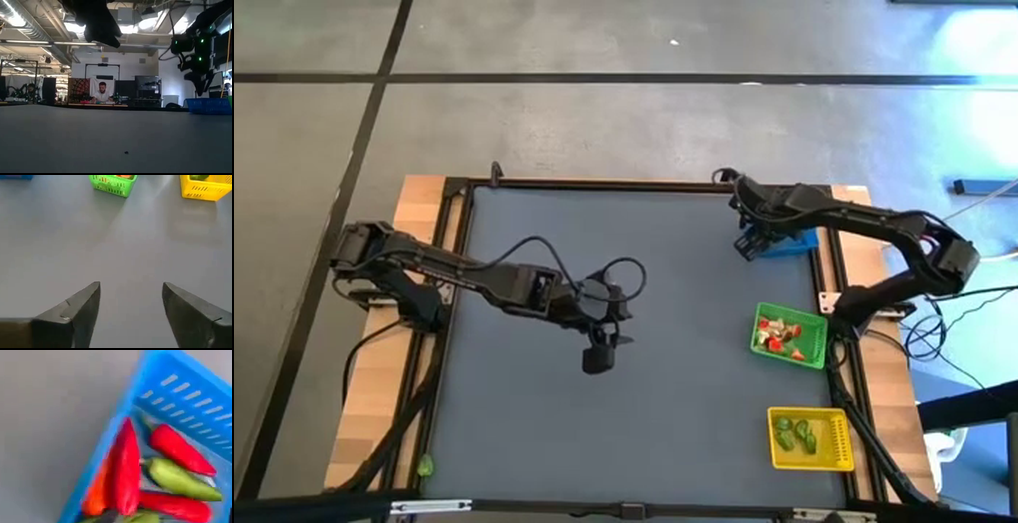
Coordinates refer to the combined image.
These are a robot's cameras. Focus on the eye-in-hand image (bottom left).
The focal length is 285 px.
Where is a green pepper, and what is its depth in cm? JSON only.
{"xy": [180, 478], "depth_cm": 17.2}
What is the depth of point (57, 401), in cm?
15.4
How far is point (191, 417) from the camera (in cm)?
15.9
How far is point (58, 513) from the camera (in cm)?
16.2
